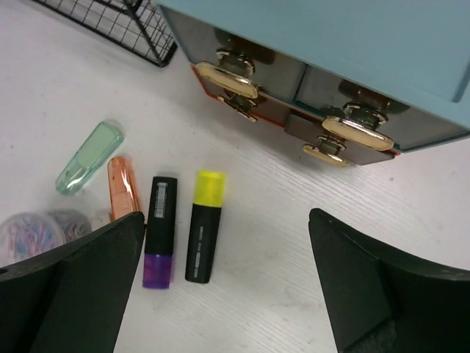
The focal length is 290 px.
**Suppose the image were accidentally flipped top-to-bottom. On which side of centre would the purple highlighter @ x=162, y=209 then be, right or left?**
Left.

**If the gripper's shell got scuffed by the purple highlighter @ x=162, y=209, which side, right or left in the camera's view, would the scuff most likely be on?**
Left.

